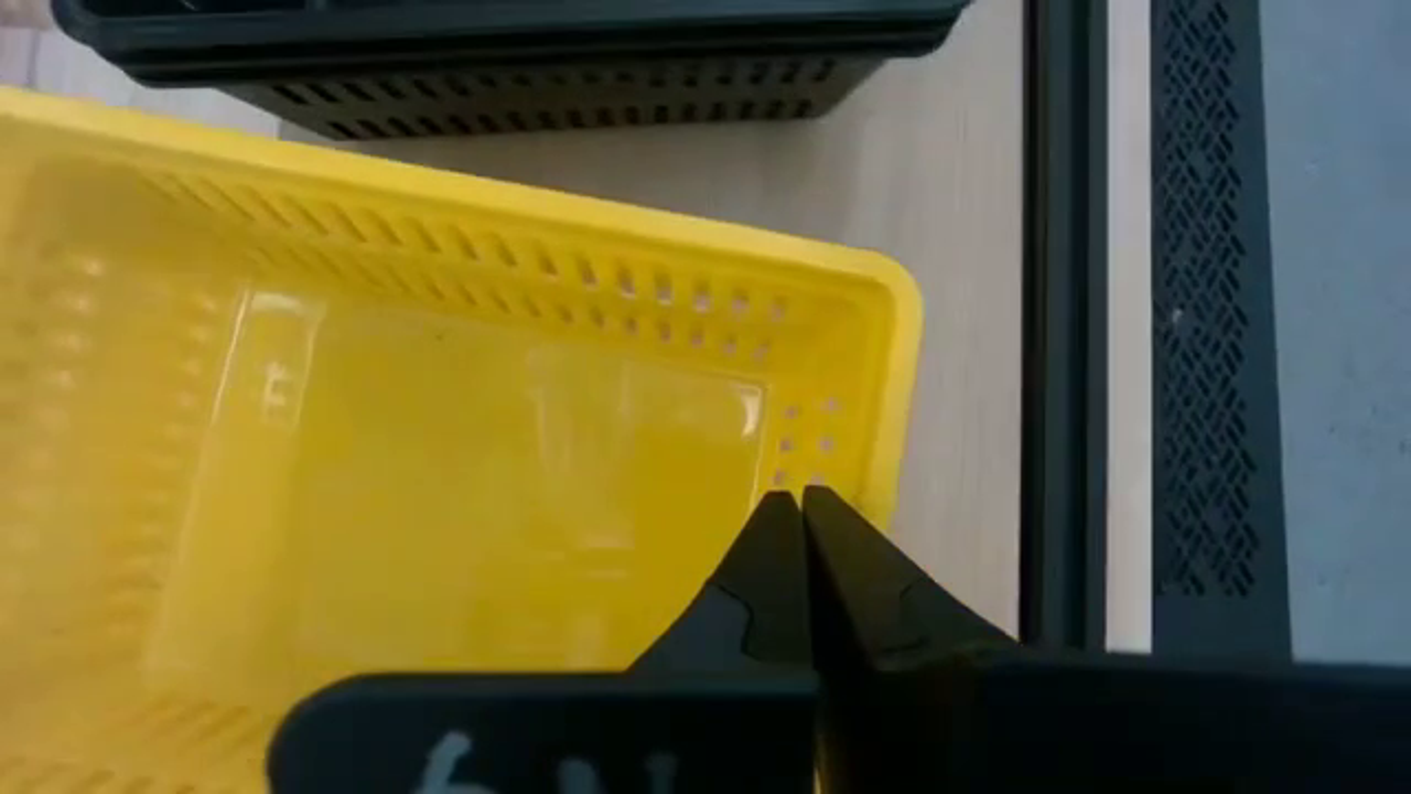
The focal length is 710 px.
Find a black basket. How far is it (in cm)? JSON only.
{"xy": [360, 67], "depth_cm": 13.3}
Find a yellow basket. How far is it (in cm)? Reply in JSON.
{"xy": [413, 400], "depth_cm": 17.3}
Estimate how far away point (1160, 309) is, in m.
0.506
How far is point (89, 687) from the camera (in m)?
0.150
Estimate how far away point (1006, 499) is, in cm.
18.8
